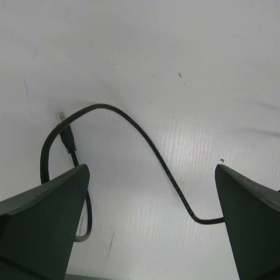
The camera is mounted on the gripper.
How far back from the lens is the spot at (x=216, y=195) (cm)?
about 29.1cm
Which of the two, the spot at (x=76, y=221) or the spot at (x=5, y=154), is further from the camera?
the spot at (x=5, y=154)
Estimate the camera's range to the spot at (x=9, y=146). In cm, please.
about 27.7cm
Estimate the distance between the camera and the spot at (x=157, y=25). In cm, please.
about 28.0cm
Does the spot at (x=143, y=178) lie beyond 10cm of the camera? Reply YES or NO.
YES
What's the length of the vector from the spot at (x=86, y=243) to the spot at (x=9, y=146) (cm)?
about 14.9cm
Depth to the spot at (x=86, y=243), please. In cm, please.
about 28.6cm
